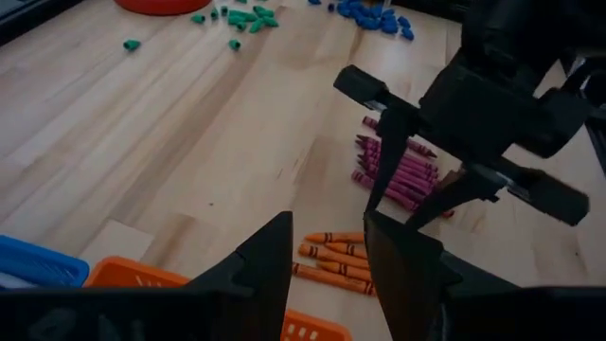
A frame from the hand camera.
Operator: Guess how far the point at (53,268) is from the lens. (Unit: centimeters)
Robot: 18.5 cm or so.
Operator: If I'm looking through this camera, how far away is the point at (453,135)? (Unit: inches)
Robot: Estimated at 8.2 in.
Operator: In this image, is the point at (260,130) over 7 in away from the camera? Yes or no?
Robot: Yes.
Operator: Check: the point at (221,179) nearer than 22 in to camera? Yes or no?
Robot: Yes.
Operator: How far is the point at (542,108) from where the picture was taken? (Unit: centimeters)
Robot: 18.5 cm from the camera.
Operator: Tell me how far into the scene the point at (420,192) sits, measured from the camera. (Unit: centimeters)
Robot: The camera is 30.5 cm from the point at (420,192).
